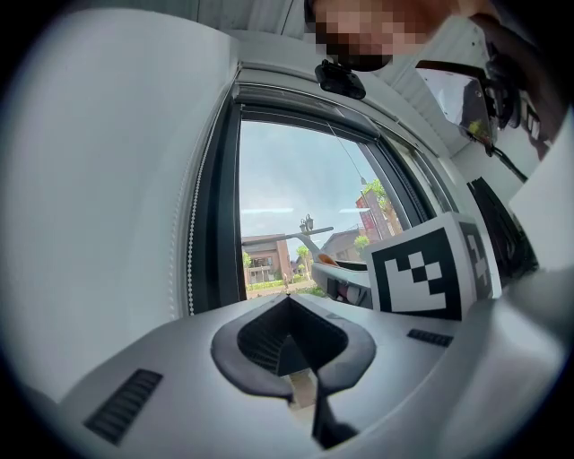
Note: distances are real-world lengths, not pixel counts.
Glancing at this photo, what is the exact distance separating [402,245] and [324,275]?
0.105 metres

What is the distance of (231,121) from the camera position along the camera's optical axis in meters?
0.354

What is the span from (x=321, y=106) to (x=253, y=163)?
102.7 cm

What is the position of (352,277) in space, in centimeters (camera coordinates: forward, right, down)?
(12.2, 6.3, 4.9)

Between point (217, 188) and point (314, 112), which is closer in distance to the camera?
point (217, 188)

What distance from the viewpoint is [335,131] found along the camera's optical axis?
1.950 feet

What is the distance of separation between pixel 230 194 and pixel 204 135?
148 mm

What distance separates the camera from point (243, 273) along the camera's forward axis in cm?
23.1

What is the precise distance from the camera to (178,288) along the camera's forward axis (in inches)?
5.38

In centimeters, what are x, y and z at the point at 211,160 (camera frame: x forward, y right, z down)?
(24.1, -16.0, -14.2)

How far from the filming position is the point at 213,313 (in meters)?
0.068

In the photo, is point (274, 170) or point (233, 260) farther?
point (274, 170)

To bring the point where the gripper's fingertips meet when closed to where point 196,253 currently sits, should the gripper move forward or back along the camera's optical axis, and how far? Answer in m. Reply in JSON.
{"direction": "forward", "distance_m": 0.062}

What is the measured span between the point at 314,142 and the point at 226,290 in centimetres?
66.9

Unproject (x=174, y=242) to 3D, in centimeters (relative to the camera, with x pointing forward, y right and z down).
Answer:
(14.4, -14.8, 1.8)

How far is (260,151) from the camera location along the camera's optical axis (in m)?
0.462

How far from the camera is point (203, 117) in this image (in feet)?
0.707

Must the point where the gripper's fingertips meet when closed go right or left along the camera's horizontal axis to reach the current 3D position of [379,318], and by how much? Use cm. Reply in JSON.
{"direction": "right", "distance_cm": 4.3}

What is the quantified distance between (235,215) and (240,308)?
199 mm

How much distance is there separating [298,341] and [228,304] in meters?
0.137

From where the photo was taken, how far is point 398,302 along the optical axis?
0.065 m

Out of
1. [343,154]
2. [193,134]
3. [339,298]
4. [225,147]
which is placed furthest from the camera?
[343,154]

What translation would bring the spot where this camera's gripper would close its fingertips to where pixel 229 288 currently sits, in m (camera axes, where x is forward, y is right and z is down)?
(0.080, -0.100, 0.040)

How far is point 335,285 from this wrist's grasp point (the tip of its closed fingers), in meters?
0.055

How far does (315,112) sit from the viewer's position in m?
0.521

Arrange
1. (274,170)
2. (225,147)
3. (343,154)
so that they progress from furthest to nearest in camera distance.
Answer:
(343,154) > (274,170) > (225,147)

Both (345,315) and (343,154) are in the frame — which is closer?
(345,315)
